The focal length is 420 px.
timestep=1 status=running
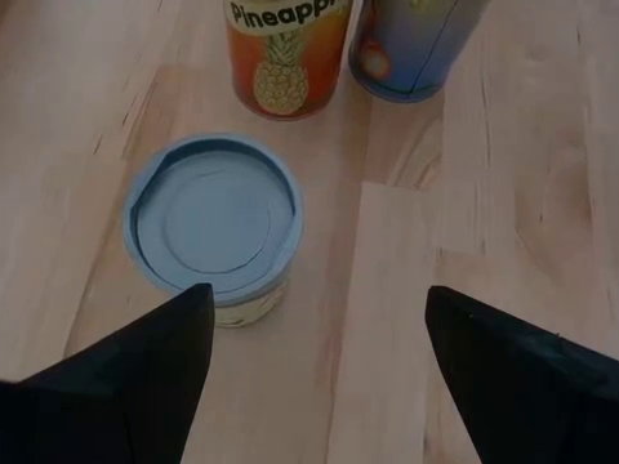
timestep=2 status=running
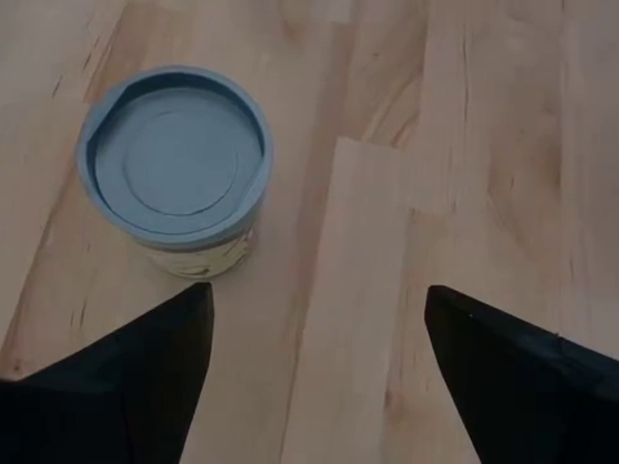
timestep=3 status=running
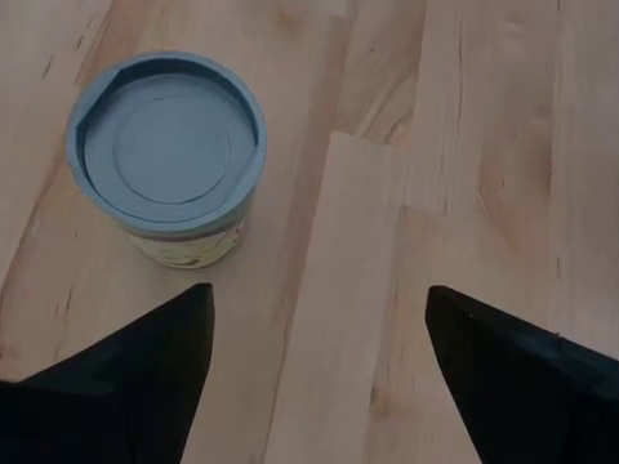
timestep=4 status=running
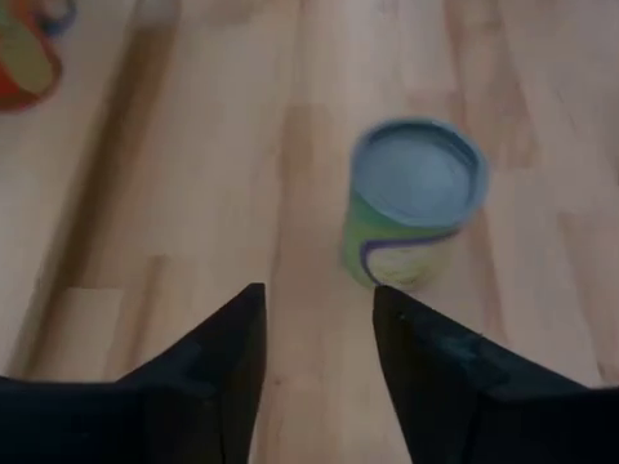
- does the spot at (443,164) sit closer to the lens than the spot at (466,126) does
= Yes.
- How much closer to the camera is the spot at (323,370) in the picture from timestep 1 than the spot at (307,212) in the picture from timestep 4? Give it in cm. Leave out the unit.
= 7
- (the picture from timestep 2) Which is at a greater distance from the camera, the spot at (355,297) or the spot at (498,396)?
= spot at (355,297)
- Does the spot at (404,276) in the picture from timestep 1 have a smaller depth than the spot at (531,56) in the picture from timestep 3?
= Yes.
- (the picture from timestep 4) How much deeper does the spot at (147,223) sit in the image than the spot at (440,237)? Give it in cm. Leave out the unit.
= 9
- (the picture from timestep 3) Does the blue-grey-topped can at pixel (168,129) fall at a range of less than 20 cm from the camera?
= Yes.
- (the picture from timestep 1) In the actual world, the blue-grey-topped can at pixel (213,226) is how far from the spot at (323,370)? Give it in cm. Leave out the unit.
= 10
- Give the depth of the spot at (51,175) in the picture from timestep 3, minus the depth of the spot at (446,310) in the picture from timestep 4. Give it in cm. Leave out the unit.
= -5
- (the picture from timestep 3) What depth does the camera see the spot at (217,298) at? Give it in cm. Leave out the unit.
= 21
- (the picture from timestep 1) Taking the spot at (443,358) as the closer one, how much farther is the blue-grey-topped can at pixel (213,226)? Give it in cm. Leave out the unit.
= 6
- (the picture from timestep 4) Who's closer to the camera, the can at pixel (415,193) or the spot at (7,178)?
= can at pixel (415,193)
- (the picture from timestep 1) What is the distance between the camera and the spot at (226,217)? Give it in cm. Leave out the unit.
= 16
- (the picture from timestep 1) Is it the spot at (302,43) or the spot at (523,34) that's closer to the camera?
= spot at (302,43)
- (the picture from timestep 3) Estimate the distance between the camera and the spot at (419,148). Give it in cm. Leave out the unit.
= 25
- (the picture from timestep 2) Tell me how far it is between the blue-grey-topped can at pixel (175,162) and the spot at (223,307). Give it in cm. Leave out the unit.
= 9
